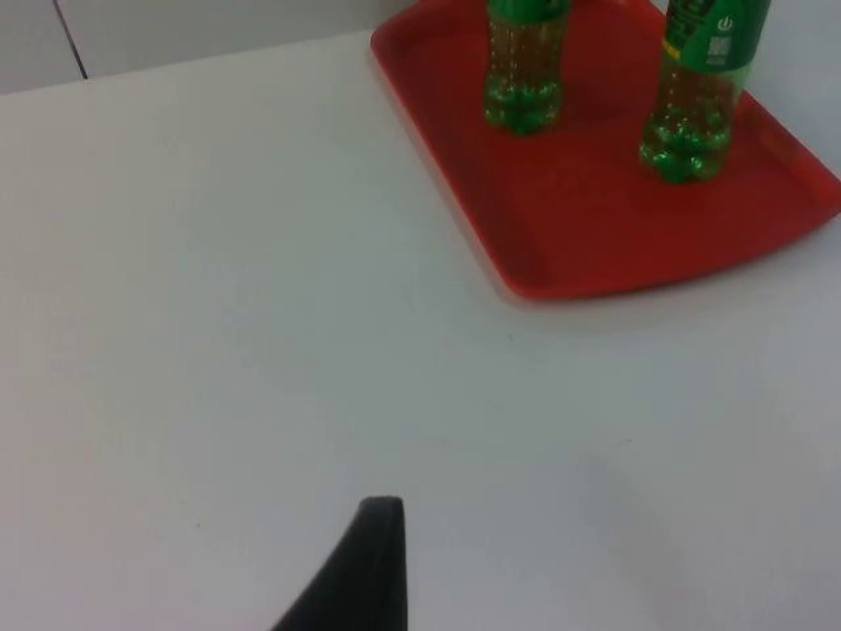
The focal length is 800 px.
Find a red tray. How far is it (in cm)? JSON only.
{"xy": [568, 216], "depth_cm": 56.8}
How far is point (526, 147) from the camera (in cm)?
61.7
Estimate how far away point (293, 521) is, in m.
0.43
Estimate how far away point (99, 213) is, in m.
0.58
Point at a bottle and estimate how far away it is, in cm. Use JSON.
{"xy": [711, 40], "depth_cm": 49.7}
